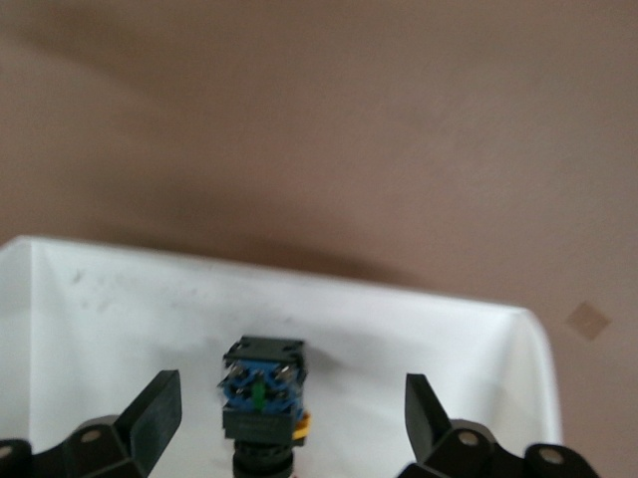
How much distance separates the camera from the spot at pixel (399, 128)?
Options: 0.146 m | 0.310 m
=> 0.310 m
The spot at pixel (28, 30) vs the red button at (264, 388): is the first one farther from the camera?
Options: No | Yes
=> Yes
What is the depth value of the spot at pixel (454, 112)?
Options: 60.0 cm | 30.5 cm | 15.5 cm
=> 30.5 cm
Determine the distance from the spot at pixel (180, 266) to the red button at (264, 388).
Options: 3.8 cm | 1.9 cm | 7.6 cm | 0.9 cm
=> 7.6 cm
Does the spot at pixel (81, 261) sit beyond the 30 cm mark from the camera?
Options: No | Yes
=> No
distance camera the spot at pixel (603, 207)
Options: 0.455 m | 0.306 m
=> 0.306 m
